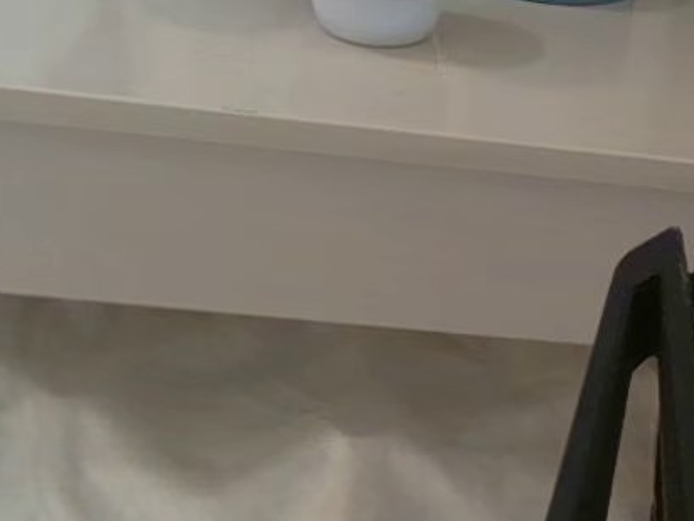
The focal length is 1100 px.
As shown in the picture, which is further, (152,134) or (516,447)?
(516,447)

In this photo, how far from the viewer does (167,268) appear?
0.526m

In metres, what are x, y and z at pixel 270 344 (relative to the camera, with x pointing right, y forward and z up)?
(-0.049, 0.802, -0.059)

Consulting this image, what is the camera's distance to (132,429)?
0.744m

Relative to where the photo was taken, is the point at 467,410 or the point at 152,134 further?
the point at 467,410

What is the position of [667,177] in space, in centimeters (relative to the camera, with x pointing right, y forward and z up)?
(13.7, 46.2, 3.7)

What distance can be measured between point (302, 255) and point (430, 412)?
0.860 ft

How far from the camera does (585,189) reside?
0.471 metres

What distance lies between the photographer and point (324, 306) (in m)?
0.526

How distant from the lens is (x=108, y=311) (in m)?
0.817

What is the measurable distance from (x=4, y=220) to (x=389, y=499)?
0.311 meters

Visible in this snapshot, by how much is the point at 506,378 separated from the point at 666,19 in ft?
0.914

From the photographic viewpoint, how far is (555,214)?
0.480 metres

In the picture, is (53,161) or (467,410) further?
(467,410)

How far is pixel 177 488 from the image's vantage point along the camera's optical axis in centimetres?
73.4

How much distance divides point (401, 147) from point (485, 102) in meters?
0.053

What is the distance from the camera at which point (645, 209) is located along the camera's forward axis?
18.55 inches

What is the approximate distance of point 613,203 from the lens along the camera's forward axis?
1.549 feet

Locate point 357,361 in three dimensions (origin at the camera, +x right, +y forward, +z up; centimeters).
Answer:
(1.0, 77.1, -6.9)

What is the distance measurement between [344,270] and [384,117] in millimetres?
76

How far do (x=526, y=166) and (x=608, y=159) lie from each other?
0.116 feet
